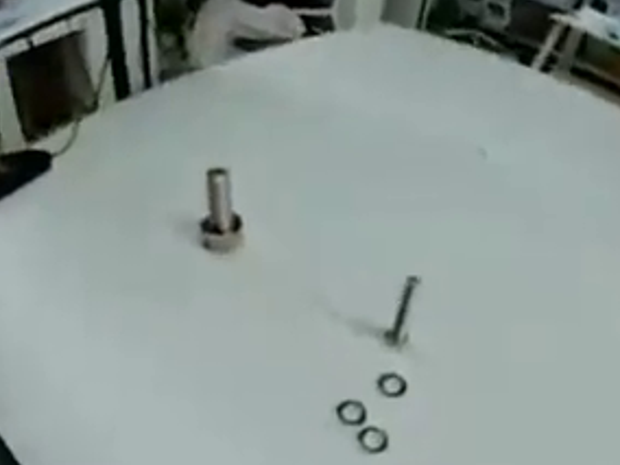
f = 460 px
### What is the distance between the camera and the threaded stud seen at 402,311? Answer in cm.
29.0 cm

